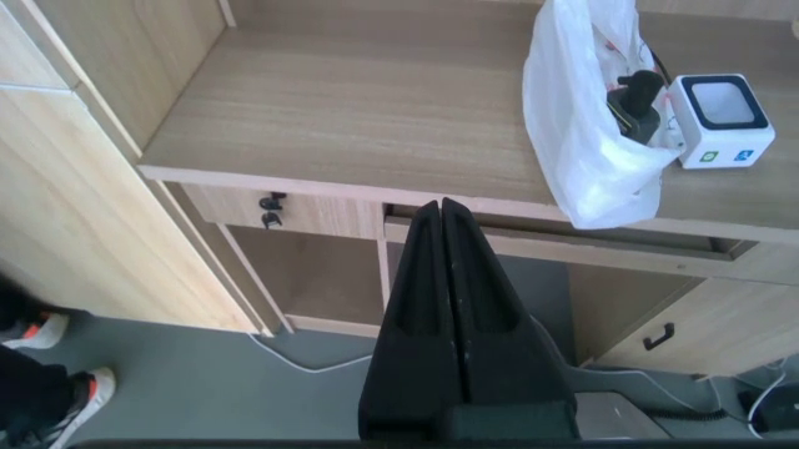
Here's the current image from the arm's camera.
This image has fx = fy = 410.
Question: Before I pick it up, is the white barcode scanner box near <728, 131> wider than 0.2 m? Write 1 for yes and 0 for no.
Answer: 0

